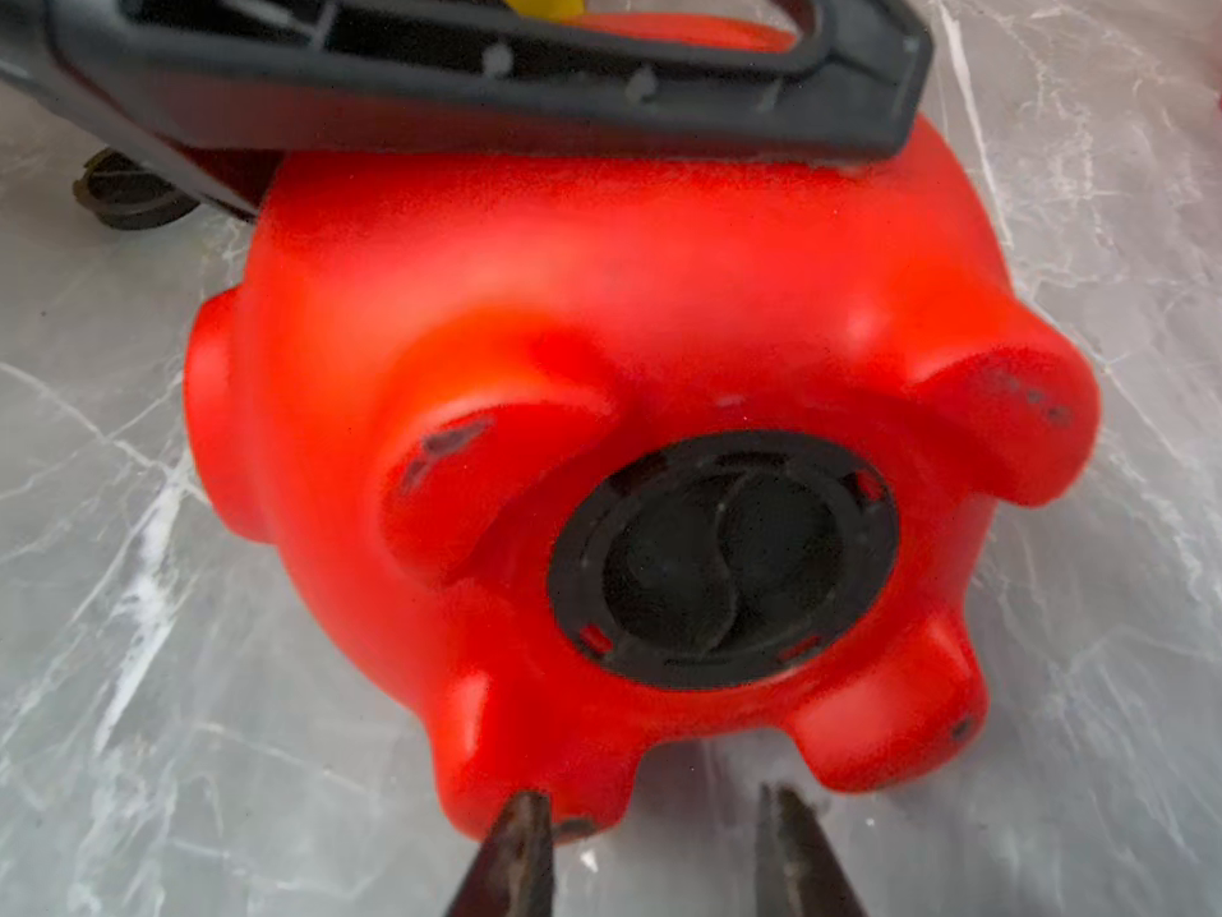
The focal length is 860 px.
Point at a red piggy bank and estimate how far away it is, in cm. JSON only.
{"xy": [626, 423], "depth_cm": 8.7}
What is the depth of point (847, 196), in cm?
9.3
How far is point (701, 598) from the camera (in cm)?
10.3
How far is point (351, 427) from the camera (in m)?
0.090
